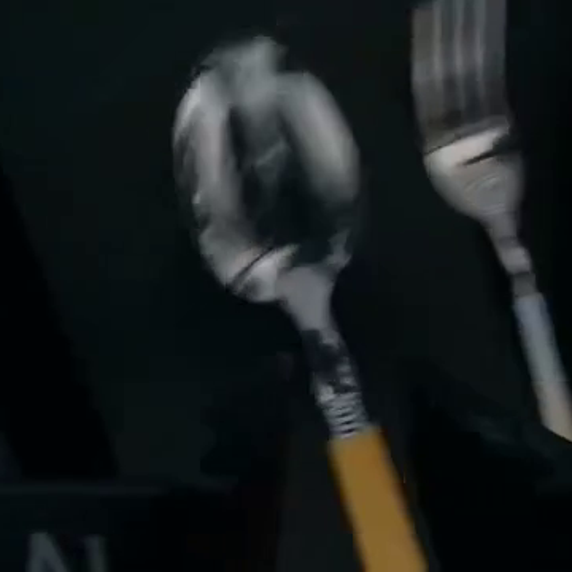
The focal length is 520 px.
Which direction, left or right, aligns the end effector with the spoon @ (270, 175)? left
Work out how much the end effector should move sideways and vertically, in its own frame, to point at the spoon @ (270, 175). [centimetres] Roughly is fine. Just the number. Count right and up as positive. [-2, 4]
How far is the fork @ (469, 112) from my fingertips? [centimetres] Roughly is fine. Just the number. 8
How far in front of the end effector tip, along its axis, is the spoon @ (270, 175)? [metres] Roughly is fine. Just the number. 0.03
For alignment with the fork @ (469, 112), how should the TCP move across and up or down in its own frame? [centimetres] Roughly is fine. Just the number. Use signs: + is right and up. [3, 5]
